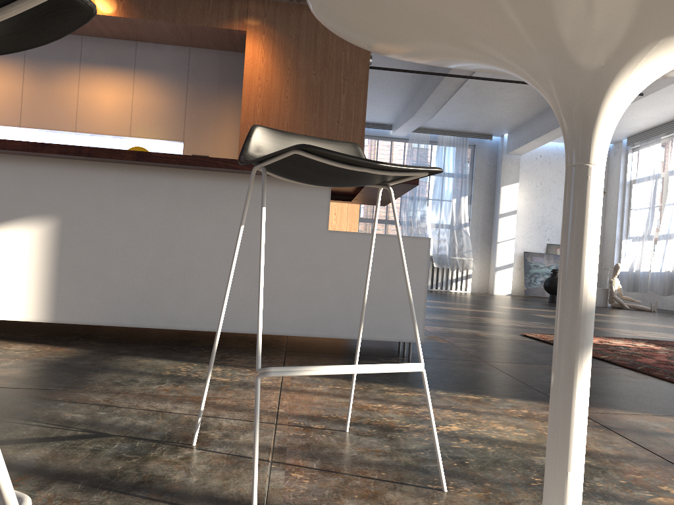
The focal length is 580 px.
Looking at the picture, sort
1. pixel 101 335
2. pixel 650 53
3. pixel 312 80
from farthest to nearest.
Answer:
1. pixel 312 80
2. pixel 101 335
3. pixel 650 53

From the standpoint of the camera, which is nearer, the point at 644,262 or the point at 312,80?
the point at 312,80

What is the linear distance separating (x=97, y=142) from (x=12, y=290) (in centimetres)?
322

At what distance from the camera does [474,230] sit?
48.5 ft

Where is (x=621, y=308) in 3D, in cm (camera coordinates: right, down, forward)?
(502, 84, 1128)

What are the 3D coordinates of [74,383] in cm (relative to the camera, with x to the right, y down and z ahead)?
(-103, 42, 208)

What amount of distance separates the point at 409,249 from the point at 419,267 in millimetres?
108

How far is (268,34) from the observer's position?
5017 millimetres

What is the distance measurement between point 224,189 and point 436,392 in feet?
4.78

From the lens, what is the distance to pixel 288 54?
5.04 meters

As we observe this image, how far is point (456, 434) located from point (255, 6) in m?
4.41

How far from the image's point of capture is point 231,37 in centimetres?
518

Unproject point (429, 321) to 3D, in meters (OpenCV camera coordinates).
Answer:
(0.65, 0.54, 5.61)

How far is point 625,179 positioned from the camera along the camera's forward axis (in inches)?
558

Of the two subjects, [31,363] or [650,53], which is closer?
[650,53]

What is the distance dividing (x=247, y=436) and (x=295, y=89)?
3995mm

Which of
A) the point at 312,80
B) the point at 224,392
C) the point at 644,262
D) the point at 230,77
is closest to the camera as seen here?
the point at 224,392

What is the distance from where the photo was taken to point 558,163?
1503cm

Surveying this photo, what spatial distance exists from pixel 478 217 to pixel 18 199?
42.3 ft

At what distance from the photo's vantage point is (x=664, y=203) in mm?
12764

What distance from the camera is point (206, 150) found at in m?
5.51

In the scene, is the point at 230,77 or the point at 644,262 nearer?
the point at 230,77

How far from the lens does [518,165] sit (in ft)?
47.6
